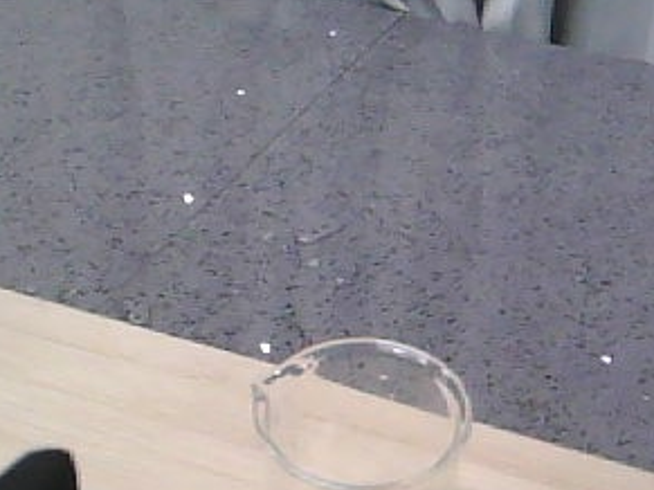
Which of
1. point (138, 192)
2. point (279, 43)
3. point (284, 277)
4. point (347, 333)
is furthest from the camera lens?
point (279, 43)

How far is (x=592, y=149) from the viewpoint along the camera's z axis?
1.650 feet

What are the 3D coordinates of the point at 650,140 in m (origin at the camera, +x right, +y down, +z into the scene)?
(0.154, -0.050, 0.512)

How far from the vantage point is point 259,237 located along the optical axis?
44.0 centimetres

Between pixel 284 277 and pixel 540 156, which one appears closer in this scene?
pixel 284 277

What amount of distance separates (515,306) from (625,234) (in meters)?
0.07

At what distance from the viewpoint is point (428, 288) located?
413 mm

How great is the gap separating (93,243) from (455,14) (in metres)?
0.28

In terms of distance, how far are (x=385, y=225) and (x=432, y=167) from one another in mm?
52

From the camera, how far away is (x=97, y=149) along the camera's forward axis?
19.51 inches

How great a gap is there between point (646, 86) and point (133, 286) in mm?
295

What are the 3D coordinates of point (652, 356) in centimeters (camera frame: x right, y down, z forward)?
(11.5, 3.9, 38.1)

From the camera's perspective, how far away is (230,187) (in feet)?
1.54

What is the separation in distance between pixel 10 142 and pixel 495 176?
215 millimetres

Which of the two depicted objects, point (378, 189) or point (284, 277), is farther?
point (378, 189)

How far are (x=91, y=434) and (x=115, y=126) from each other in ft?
0.72

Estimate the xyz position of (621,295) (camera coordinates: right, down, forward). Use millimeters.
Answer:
(112, 19, 411)

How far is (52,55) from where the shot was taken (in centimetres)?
57.5

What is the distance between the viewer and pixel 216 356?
13.84 inches

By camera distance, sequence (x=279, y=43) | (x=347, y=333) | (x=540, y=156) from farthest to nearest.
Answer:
(x=279, y=43)
(x=540, y=156)
(x=347, y=333)

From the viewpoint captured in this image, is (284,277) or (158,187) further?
(158,187)

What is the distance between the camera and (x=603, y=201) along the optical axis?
466 millimetres

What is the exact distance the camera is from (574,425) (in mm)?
352
